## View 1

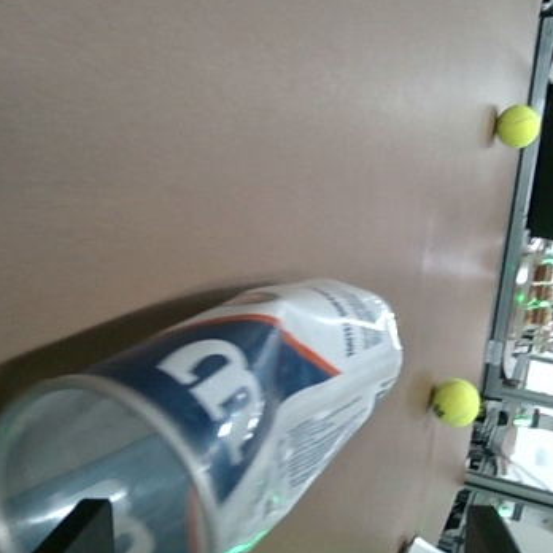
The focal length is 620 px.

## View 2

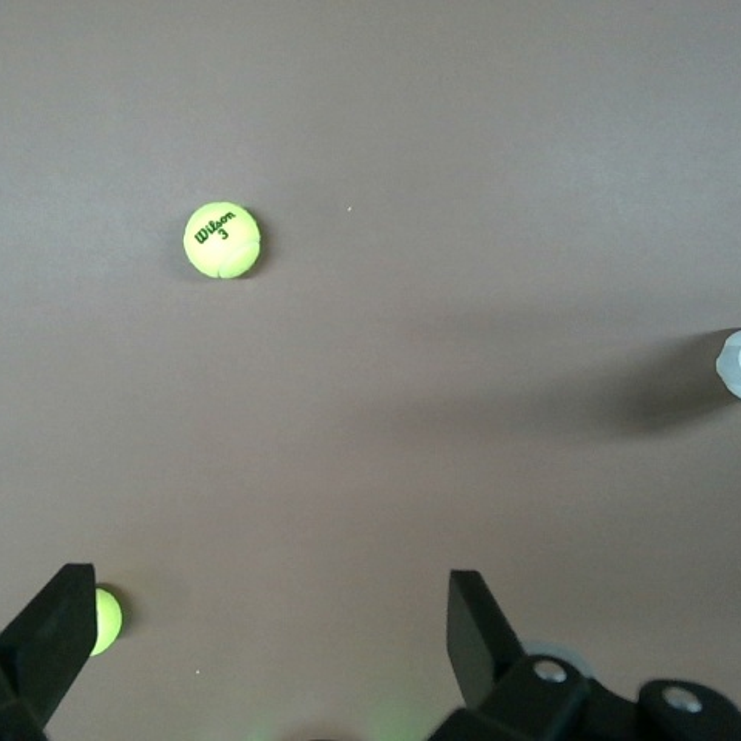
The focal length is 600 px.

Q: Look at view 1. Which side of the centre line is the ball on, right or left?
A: right
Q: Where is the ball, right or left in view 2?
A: left
